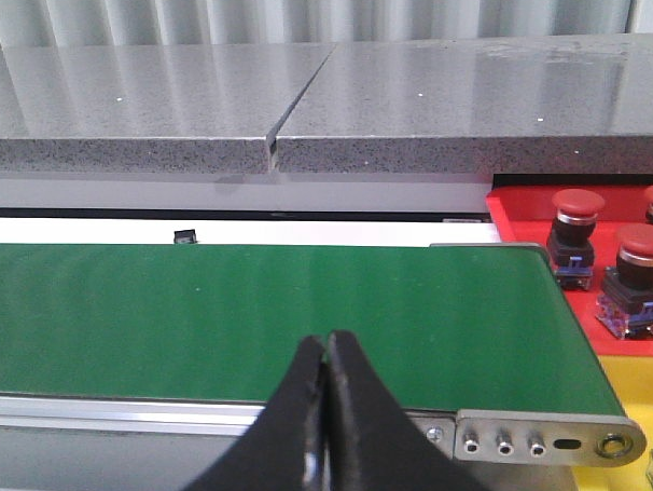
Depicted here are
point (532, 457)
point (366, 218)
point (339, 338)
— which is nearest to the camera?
point (339, 338)

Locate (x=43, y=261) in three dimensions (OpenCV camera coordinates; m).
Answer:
(-0.200, 0.011, 0.378)

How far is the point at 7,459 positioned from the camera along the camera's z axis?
0.289 m

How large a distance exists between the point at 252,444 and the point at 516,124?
20.03 inches

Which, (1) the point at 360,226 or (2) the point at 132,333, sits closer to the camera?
(2) the point at 132,333

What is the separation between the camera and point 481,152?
50.3 centimetres

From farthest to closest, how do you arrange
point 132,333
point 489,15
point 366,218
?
point 489,15
point 366,218
point 132,333

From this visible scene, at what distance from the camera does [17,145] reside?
557 millimetres

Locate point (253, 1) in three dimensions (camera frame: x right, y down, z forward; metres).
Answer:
(-0.151, -0.507, 1.097)

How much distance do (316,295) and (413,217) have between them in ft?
0.863

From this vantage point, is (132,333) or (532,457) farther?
(132,333)

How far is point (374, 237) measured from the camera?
0.533 metres

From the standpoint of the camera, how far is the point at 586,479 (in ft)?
0.833

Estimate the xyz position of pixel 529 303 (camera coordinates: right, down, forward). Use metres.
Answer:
(0.119, 0.034, 0.314)

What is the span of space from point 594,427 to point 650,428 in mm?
110

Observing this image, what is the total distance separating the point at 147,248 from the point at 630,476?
0.332 meters

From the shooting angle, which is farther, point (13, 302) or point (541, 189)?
point (541, 189)

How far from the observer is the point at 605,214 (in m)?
0.526

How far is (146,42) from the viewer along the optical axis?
45.91 inches

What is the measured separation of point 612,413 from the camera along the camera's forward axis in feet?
0.789

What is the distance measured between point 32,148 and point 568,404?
21.62 inches

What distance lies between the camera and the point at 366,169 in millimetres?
525
